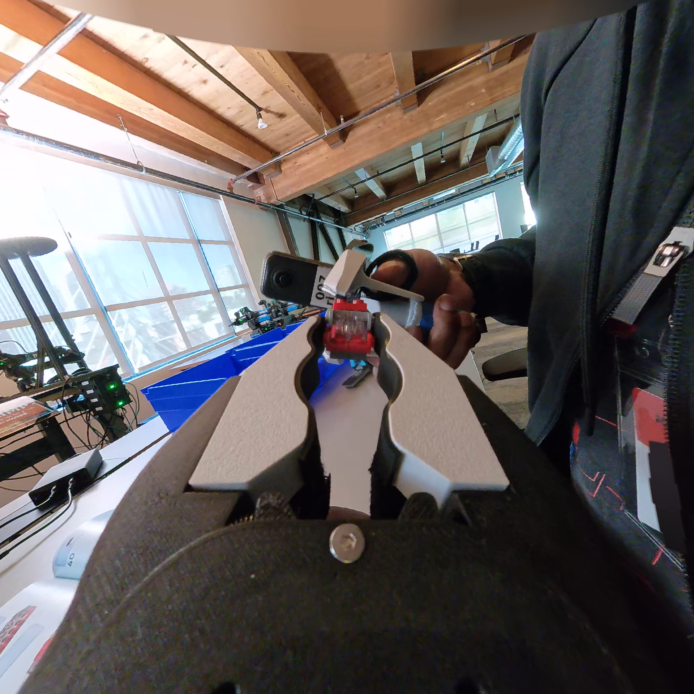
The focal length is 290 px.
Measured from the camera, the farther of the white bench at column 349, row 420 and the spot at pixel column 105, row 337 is the spot at pixel column 105, row 337.
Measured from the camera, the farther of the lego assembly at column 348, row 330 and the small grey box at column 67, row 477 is the small grey box.
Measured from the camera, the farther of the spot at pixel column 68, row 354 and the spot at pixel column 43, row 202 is the spot at pixel column 43, row 202.
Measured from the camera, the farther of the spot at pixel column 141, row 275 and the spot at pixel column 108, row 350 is the spot at pixel column 141, row 275.
